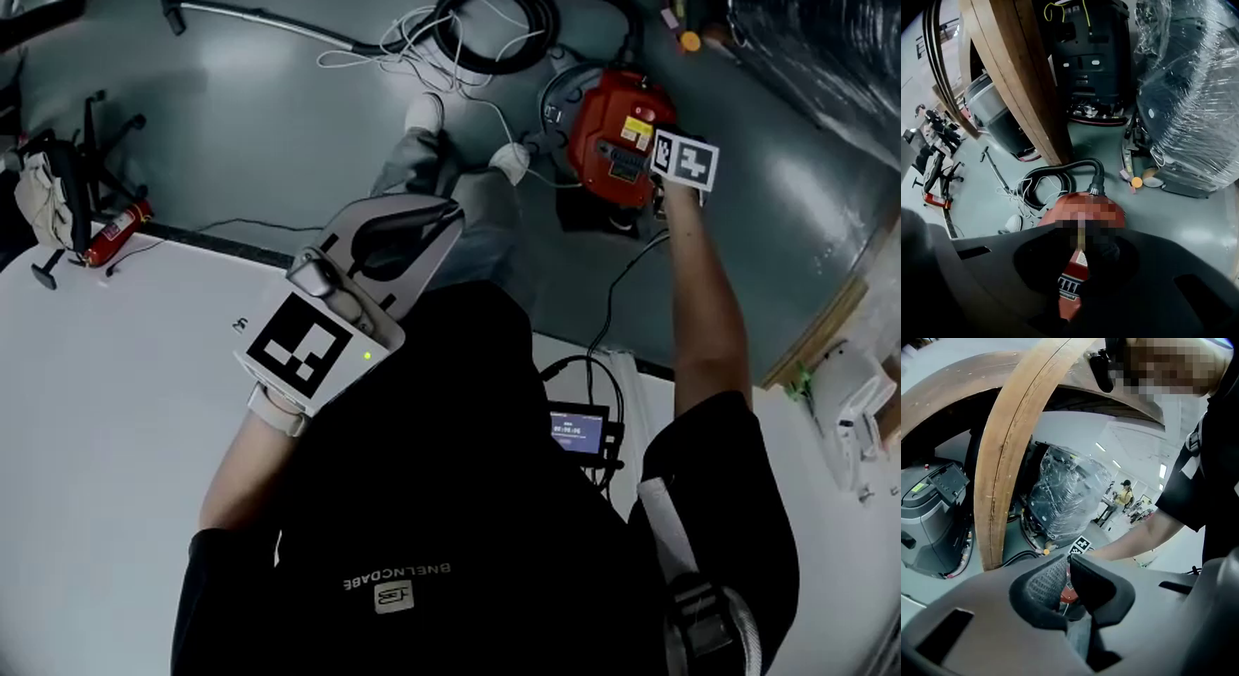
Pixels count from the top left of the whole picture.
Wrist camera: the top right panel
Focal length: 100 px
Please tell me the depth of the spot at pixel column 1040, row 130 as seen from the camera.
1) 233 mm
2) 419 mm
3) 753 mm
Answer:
2) 419 mm
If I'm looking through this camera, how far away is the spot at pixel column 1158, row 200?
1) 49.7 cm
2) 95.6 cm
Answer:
1) 49.7 cm
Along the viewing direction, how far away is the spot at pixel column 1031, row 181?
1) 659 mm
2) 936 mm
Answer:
1) 659 mm
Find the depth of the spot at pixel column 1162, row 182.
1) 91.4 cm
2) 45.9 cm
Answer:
2) 45.9 cm
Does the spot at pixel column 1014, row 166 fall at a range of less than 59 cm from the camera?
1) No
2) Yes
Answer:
1) No
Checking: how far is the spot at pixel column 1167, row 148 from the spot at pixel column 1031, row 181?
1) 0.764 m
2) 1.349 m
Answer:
1) 0.764 m
